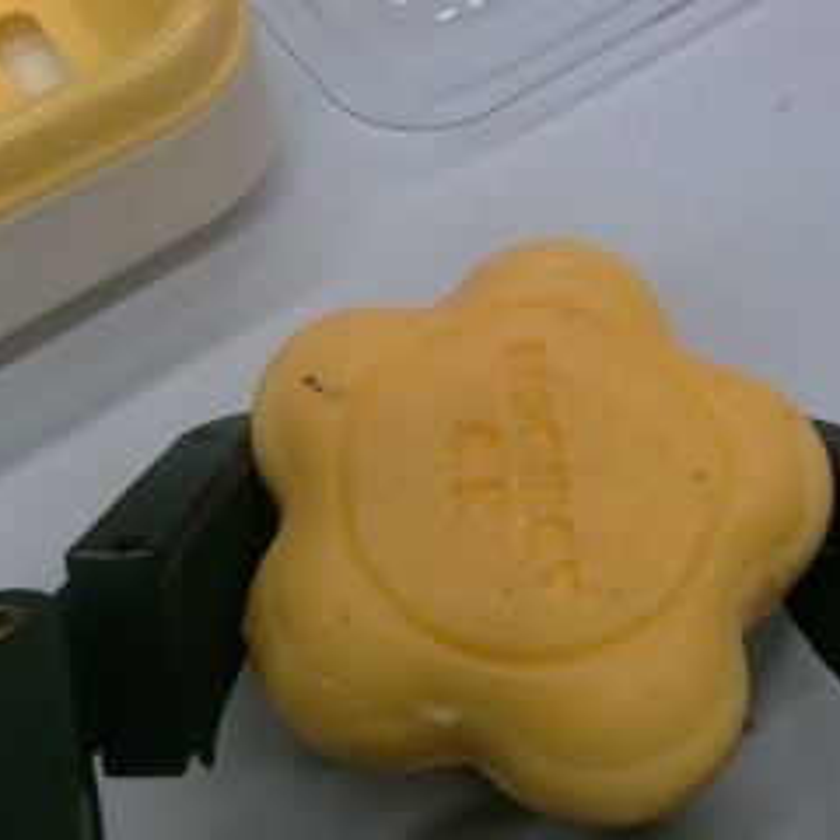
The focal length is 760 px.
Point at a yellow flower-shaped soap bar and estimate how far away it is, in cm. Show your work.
Location: (547, 484)
Endpoints: (257, 451), (790, 586)
Span in the image = sqrt((790 - 257)^2 + (586 - 451)^2) = 550 px
Real span: about 5.1 cm
Distance = focal length * real span / span in the image = 760 * 5.1 / 550 = 7.0 cm
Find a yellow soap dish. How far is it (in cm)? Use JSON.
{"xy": [47, 96], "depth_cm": 9.6}
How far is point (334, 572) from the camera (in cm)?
6.3
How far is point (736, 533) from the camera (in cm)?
6.4
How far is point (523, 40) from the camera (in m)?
0.149
